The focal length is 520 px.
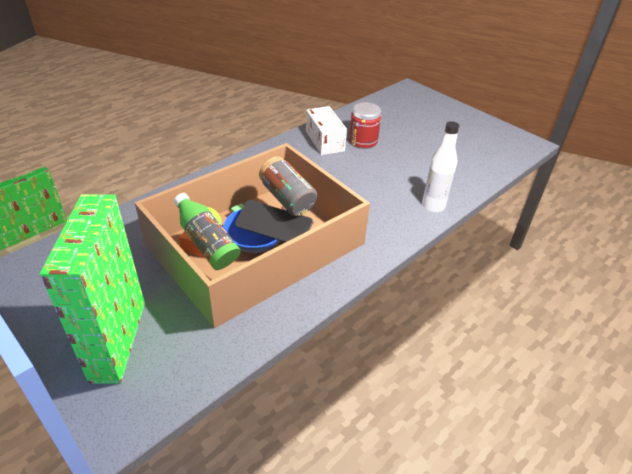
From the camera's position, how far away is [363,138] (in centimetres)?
148.8

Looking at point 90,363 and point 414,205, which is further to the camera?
point 414,205

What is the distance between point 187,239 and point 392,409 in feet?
3.72

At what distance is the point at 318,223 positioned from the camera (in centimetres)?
125.5

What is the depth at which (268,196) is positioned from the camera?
1.33 meters

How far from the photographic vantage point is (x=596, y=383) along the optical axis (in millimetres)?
2019

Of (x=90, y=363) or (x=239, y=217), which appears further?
(x=239, y=217)

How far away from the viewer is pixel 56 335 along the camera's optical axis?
99.0 cm

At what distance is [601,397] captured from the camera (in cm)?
197.2

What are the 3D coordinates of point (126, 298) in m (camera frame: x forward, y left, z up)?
(0.943, 0.339, -0.110)

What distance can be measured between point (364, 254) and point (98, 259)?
584mm

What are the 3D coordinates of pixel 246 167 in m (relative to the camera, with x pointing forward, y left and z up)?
(1.245, 0.164, 0.165)

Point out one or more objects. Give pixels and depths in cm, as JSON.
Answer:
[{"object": "phone", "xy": [272, 222], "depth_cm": 115.2}, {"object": "jar", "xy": [364, 125], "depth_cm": 146.0}, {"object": "box", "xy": [96, 288], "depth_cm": 79.8}, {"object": "bottle", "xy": [442, 171], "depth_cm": 122.9}]

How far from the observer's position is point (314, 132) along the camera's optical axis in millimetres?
1497

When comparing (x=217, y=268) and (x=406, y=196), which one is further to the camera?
(x=406, y=196)

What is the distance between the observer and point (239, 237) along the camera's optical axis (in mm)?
1196

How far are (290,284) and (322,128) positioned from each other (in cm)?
53.2

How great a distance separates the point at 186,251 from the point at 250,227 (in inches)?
6.13
